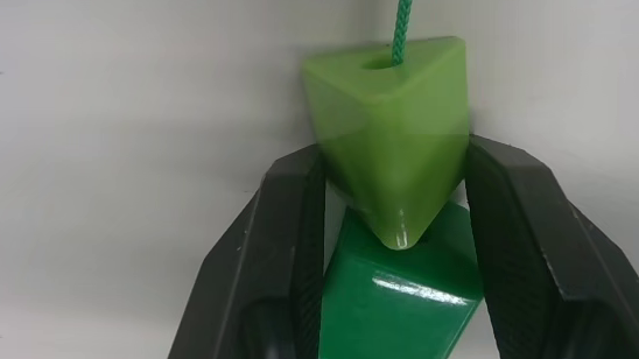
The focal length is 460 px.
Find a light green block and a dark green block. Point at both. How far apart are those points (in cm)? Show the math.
Light green block: at (388, 127), depth ≈ 7.3 cm
Dark green block: at (400, 314), depth ≈ 9.0 cm
Offset in the image plane ≈ 3.8 cm
Depth offset = 9.0 - 7.3 = 1.7 cm
Straight-line distance = √(offset in the image plane² + depth offset²) = √(3.8² + 1.7²) = 4.2 cm
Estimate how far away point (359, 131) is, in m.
0.077
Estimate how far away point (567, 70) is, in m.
0.094
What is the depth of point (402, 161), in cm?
7.6
